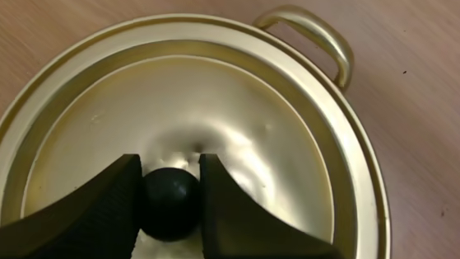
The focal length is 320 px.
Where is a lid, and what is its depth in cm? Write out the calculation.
Location: (172, 88)
Edge pixels: (4, 116), (375, 160)
Span in the image = √((375 - 4)² + (160 - 116)²) = 374 px
Physical span ≈ 17.7 cm
Distance = focal length · physical span / span in the image = 320 · 17.7 / 374 = 15.1 cm
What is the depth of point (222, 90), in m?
0.156
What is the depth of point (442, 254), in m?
0.206
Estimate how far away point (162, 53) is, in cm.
15.8
